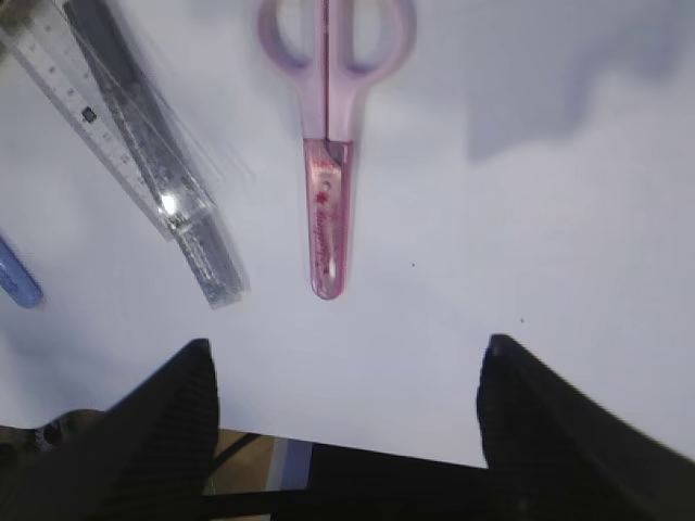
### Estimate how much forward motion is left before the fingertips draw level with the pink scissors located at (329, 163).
around 95 millimetres

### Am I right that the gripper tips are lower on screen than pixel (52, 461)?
no

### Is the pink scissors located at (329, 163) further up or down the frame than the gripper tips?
up

